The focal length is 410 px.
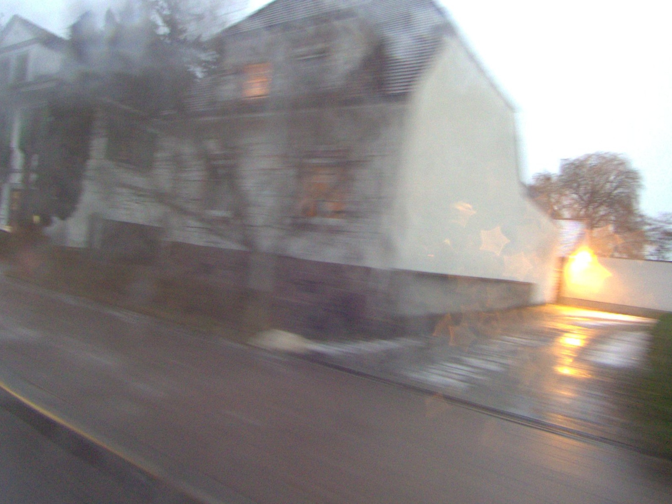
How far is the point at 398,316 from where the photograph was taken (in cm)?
891

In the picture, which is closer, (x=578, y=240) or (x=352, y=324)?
(x=352, y=324)

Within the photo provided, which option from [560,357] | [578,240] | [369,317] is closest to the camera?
[560,357]

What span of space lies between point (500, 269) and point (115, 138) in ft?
40.9

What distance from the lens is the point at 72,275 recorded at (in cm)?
820

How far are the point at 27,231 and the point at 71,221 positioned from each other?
81.0 inches

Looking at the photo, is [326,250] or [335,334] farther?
[326,250]

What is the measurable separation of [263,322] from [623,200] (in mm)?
63278

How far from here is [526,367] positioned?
6.40 meters

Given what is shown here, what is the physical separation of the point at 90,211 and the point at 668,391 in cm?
1885

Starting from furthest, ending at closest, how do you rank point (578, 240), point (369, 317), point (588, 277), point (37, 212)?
point (578, 240)
point (588, 277)
point (37, 212)
point (369, 317)

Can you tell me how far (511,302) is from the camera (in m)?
16.0

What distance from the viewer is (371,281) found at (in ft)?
29.6

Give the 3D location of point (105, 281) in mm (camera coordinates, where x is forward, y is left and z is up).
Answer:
(7715, 4324, -531)

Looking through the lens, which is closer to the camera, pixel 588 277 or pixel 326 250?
pixel 326 250

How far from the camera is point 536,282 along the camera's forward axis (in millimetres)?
19506

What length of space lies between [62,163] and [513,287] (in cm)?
1632

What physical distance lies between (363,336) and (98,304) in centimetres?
477

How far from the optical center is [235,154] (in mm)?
5949

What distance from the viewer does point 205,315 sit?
6.23m

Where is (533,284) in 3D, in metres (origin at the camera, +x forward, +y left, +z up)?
(18.67, -8.87, -1.41)

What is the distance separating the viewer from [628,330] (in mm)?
13698

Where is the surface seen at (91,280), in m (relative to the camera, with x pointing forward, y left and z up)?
(7.92, 4.70, -0.53)
